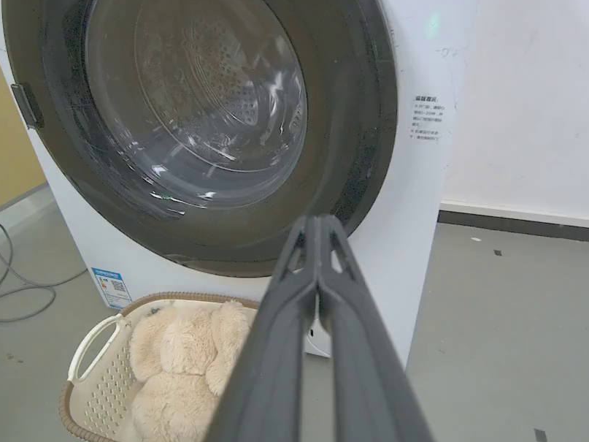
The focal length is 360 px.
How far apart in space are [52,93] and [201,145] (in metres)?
0.198

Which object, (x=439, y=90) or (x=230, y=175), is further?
(x=230, y=175)

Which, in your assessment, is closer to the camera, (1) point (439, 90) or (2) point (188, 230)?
(1) point (439, 90)

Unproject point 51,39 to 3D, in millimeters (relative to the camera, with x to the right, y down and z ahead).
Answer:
(-295, -220, 428)

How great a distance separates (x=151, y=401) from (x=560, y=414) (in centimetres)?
63.8

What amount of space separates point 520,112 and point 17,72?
0.920 meters

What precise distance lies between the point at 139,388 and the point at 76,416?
0.121m

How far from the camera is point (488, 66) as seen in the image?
2.408 ft

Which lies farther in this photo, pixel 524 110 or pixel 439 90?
pixel 524 110

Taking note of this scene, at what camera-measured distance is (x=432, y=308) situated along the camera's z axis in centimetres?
75.3

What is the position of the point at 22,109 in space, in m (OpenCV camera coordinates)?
(-0.360, -0.148, 0.473)

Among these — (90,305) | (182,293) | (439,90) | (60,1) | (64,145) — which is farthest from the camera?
(90,305)

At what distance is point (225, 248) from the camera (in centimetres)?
51.1

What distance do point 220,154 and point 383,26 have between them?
294mm

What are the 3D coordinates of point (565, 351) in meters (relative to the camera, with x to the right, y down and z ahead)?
(0.513, 0.249, 0.647)

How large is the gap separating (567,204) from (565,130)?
0.199m

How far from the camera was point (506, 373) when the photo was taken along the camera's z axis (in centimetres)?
62.2

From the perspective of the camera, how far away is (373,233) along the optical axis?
460mm

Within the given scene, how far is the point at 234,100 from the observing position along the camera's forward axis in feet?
1.548

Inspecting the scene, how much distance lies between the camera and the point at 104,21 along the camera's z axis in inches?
16.93

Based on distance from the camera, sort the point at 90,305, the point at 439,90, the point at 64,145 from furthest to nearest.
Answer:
the point at 90,305, the point at 64,145, the point at 439,90

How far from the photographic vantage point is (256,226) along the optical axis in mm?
484

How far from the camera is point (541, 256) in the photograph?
86.7 cm
